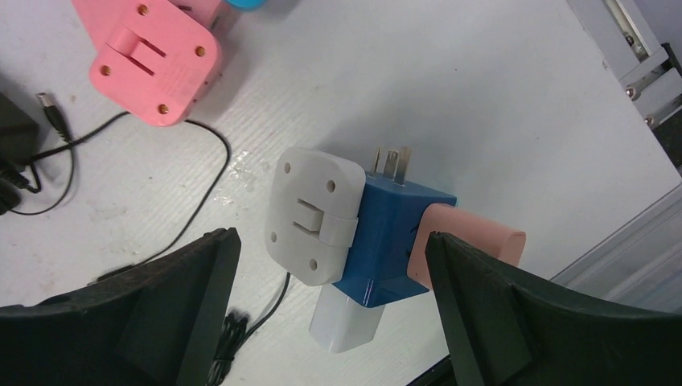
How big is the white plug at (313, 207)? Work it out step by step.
Actual size ≈ 6.6 cm
Edges: (299, 279), (325, 153)
Size in the image = √((325 − 299)² + (279 − 153)²) = 129 px
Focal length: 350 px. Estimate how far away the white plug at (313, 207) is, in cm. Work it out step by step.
Distance = focal length × actual size / size in the image = 350 × 6.6 / 129 = 17.9 cm
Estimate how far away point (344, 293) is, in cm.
19.2
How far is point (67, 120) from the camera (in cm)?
24.8
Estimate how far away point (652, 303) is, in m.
0.286
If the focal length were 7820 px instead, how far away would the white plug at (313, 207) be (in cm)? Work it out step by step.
Distance = focal length × actual size / size in the image = 7820 × 6.6 / 129 = 400.1 cm
